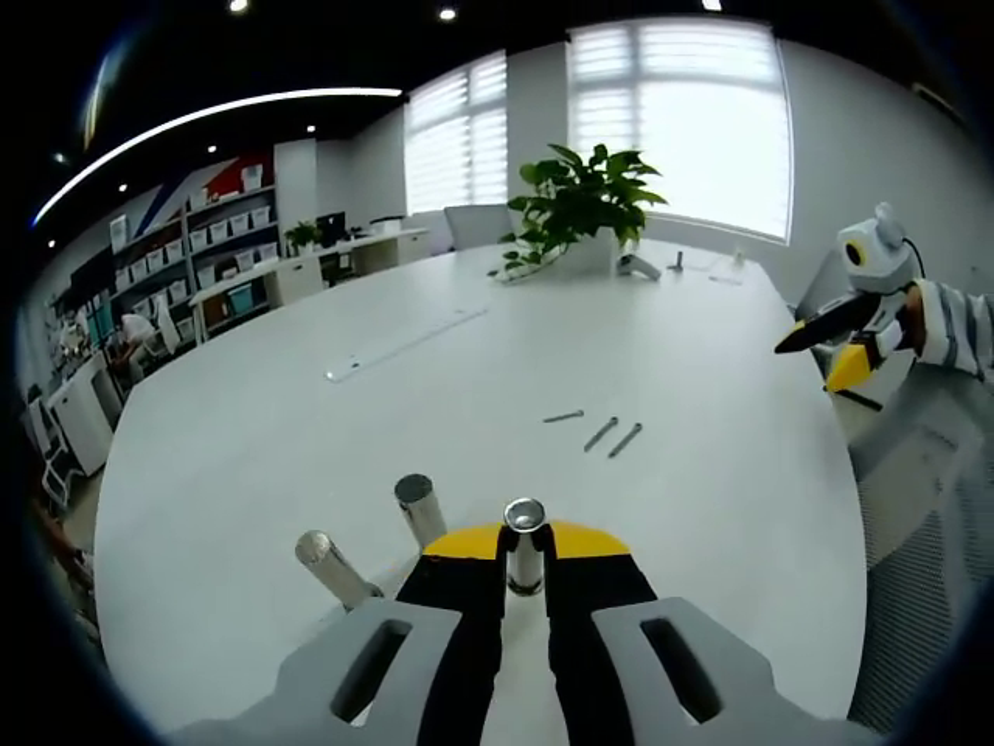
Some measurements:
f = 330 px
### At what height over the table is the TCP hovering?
7.4 cm

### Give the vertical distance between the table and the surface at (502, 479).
0.0 cm

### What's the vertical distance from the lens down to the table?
18.3 cm

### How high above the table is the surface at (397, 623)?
11.3 cm

